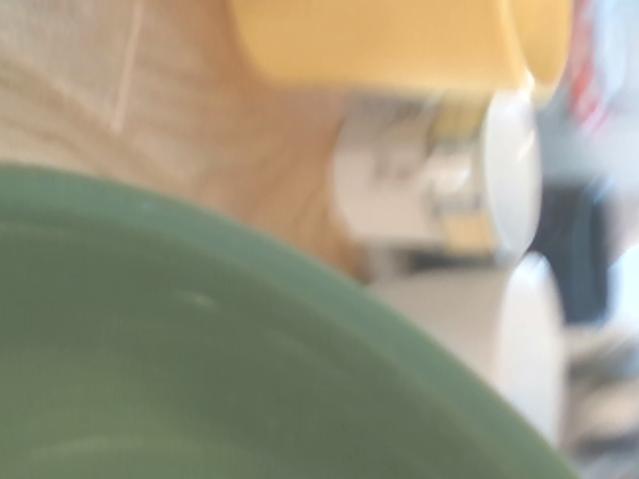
**Measured from the camera, is the spot at <140, 8> farther than the spot at <297, 183>?
[A] No
[B] Yes**
A

**Need depth of the spot at <606, 44> from the camera.
[A] 540 mm
[B] 371 mm
[C] 786 mm**
C

**Of the spot at <225, 101> and the spot at <65, 116>, is the latter farther from the camera?
[A] Yes
[B] No**
B

**Of the spot at <293, 207> and the spot at <0, 42>, which has the smaller depth?
[A] the spot at <293, 207>
[B] the spot at <0, 42>**
B

